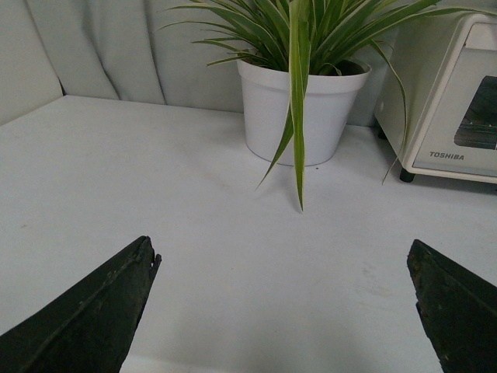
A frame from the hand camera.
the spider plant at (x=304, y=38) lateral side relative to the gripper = Right
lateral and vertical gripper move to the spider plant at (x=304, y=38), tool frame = 0.048 m to the right and 0.044 m up
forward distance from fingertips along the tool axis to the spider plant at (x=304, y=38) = 0.271 m
